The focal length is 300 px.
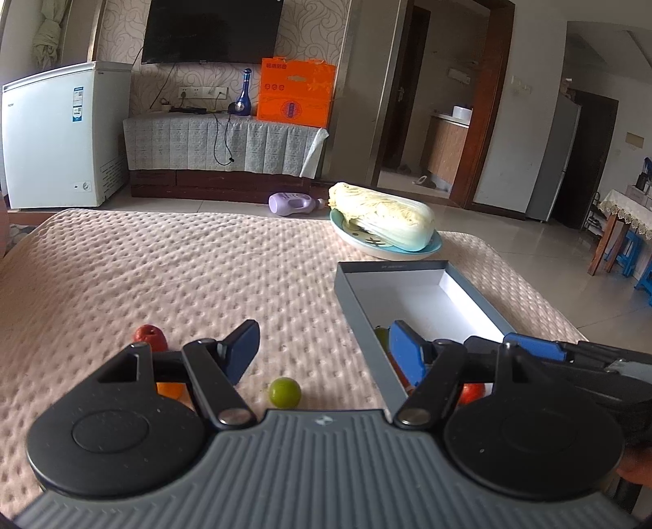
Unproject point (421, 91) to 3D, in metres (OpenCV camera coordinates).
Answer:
(1.128, -1.920, 3.075)

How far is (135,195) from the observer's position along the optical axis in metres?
1.634

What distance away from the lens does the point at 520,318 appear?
0.389 m

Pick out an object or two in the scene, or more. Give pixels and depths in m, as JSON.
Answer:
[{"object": "red fruit", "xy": [149, 335], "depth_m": 0.229}, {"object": "orange", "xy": [170, 390], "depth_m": 0.195}, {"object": "green fruit", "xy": [284, 391], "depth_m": 0.221}]

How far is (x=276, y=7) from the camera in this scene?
1.467 meters

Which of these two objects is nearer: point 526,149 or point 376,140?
point 376,140

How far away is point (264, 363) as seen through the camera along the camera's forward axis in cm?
26.8

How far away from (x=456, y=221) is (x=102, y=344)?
246.2 centimetres

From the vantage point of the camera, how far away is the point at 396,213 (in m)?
0.483

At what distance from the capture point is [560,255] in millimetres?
2173

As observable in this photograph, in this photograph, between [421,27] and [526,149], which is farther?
[421,27]

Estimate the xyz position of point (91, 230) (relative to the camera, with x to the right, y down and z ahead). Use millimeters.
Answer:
(-393, -42, 401)

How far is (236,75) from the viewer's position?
5.643 feet

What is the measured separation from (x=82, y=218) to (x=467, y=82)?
13.098 ft

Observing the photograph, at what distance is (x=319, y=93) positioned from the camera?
1.508 meters

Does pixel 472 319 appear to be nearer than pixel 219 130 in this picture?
Yes

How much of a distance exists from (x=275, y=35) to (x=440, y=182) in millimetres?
2327

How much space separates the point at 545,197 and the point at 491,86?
148.3 cm
